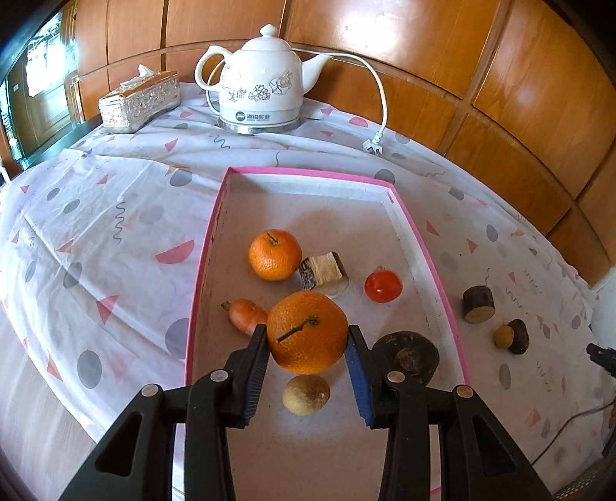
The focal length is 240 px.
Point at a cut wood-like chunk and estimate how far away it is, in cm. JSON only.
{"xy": [323, 271], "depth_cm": 16.3}
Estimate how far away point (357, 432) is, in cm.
12.9
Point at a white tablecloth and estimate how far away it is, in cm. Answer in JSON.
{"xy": [116, 239], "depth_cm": 18.4}
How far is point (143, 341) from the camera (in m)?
0.139
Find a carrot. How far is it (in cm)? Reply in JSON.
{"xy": [246, 315], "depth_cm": 14.6}
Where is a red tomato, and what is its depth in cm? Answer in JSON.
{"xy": [383, 286], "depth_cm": 17.4}
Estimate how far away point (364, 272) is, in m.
0.207
